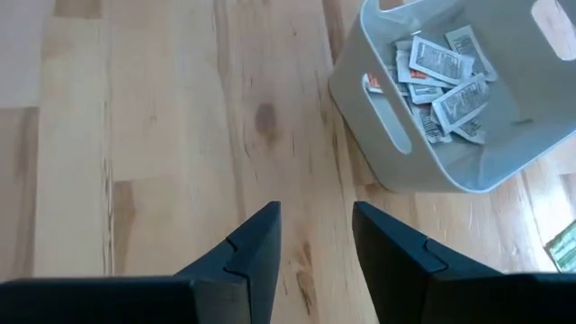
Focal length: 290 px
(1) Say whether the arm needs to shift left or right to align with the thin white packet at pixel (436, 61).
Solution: right
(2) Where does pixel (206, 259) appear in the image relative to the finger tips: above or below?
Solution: below
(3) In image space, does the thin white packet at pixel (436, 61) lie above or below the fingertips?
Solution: above
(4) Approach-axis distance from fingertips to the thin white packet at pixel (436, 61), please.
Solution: around 18.3cm
